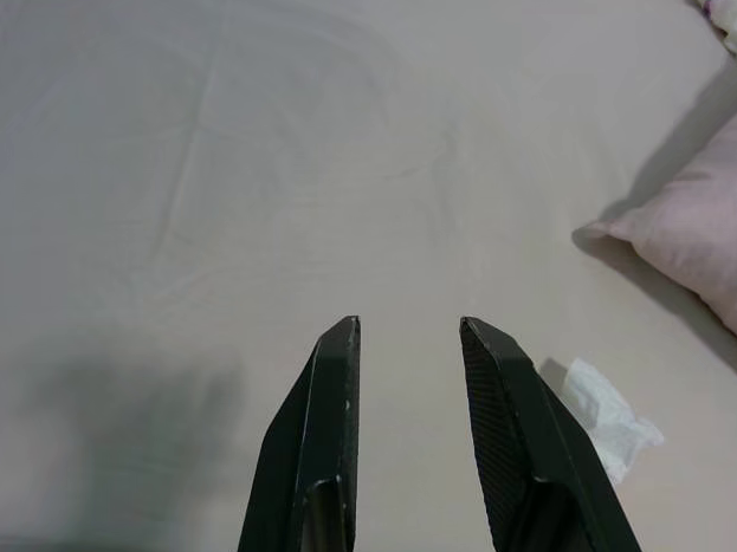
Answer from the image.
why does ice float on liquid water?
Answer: Water expands as it freezes, so ice is less dense than liquid water.
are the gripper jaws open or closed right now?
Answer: The jaws are open, with a clear gap between them.
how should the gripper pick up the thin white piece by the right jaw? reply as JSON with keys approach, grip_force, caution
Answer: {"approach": "come down from above and pinch a raised fold", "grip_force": "light", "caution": "it looks thin and may tear, and avoid pinching the fabric underneath"}
Relative to the camera, is the surface at (224, 432) nearer than the surface at (581, 140)?
Answer: yes
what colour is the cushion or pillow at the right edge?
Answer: It's a pale pink.
